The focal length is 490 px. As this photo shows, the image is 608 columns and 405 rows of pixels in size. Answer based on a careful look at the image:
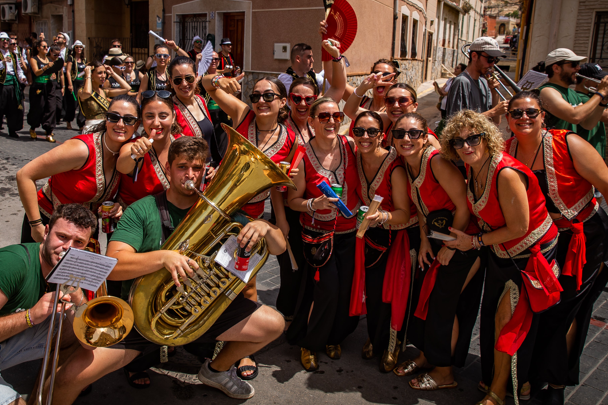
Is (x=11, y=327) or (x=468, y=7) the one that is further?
(x=468, y=7)

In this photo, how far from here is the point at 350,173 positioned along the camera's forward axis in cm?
326

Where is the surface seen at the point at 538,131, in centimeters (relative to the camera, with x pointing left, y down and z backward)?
(-141, -43, -301)

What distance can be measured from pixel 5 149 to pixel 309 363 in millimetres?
8046

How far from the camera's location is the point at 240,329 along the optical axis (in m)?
2.87

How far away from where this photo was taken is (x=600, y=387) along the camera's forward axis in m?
3.25

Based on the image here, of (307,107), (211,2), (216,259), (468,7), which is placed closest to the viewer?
(216,259)

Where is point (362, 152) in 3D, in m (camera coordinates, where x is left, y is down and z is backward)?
(-0.38, -0.33, -3.20)

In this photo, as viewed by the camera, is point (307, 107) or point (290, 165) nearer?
point (290, 165)

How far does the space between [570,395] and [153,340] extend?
256 centimetres

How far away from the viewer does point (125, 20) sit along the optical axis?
1812 cm

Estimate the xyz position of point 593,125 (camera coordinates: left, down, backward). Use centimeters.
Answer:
(-240, -65, -417)

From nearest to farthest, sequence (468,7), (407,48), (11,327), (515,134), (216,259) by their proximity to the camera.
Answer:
(11,327) < (216,259) < (515,134) < (407,48) < (468,7)

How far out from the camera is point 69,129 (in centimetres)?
1110

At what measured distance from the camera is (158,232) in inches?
106

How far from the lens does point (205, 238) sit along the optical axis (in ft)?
8.48

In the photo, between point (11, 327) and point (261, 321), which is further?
point (261, 321)

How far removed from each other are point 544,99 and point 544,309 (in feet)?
6.51

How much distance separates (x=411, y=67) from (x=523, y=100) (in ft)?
57.6

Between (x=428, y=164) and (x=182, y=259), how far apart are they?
153 centimetres

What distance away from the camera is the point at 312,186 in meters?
3.23

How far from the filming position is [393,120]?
3.59 m

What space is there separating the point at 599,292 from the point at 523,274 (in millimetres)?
619
